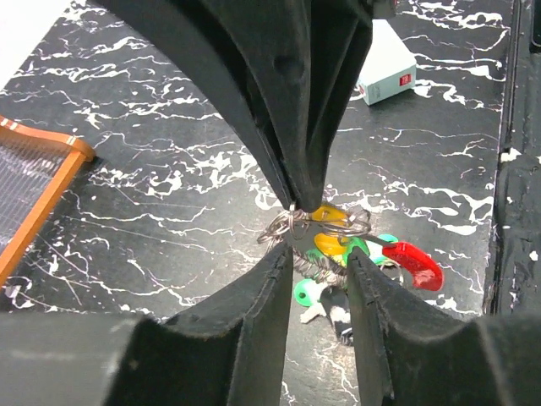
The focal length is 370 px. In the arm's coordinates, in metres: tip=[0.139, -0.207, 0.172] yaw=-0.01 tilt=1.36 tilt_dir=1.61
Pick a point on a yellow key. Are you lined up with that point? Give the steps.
Yellow key: pixel (329, 245)
Where the gripper would land if lowered straight down: (329, 269)
Error right in the image ≈ 0.001 m
Error up in the image ≈ 0.009 m
Image right, in the arm's axes = (cos(yaw), sin(yaw)) = (cos(-0.01), sin(-0.01)) = (1.000, -0.010)
Image up, in the arm's axes = (-sin(yaw), cos(yaw)) = (0.010, 1.000)
Move = error right × image right + error up × image up = 0.001 × (1.000, -0.010) + 0.009 × (0.010, 1.000) = (0.001, 0.009) m
Target = tip + move = (0.139, -0.207) + (0.001, 0.009) = (0.140, -0.198) m
Length of the move = √(0.001² + 0.009²) = 0.009 m
Lined up (within 0.02 m)? 0.009 < 0.02, so yes
